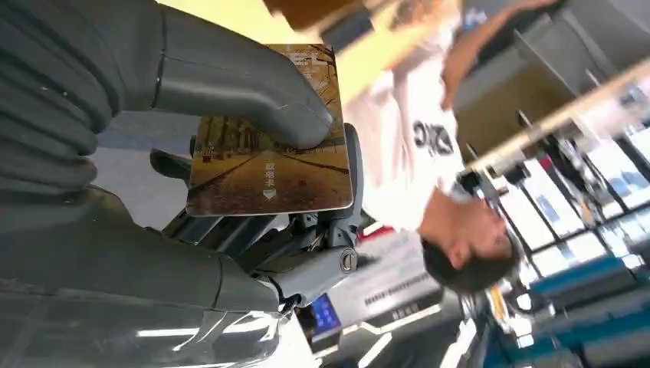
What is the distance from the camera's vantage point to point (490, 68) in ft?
9.096

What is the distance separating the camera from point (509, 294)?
6.354ft

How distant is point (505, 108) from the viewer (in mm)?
2663

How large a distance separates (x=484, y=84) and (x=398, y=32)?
2625 millimetres

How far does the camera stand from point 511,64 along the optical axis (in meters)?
2.687

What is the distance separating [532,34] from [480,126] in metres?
0.802

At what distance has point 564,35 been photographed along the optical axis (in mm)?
2506

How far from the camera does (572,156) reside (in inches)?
134.80

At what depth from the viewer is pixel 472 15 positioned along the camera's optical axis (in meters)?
0.563

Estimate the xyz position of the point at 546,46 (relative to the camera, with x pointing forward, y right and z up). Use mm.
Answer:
(2555, 1721, 1090)

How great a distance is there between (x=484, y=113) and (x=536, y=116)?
37.7 cm

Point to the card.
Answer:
[268,164]

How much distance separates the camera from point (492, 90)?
274.5 cm

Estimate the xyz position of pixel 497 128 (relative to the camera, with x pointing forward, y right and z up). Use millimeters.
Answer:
(2672, 1400, 469)
